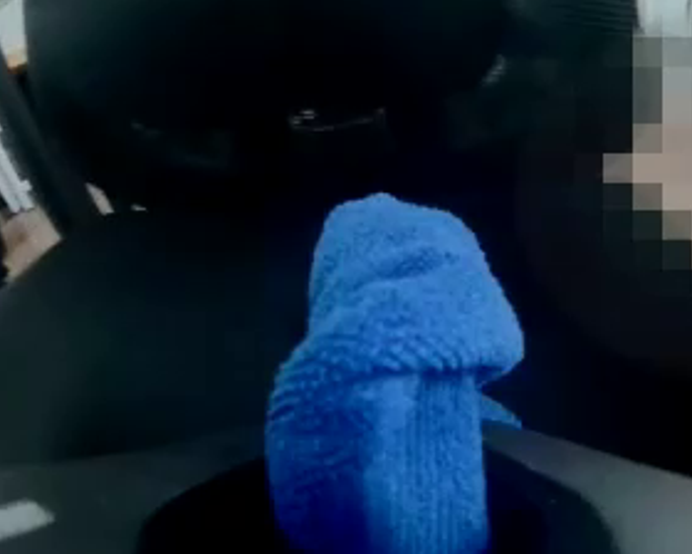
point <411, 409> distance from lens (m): 0.069
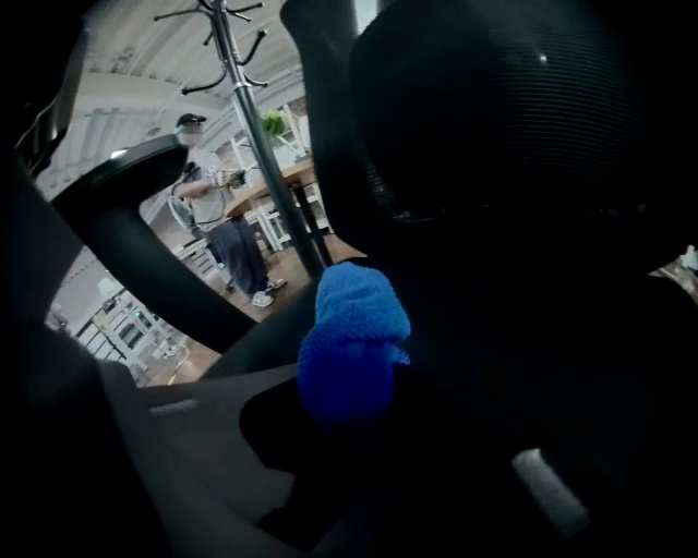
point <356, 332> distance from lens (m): 0.065
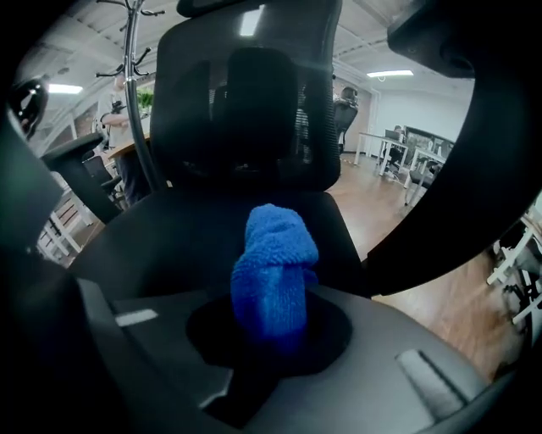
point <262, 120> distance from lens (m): 0.199
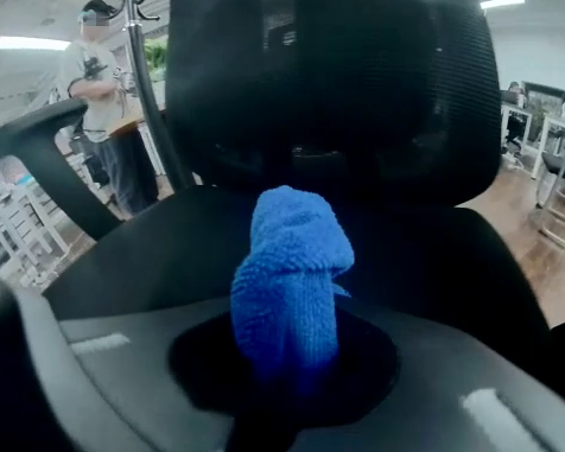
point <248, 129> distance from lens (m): 0.212
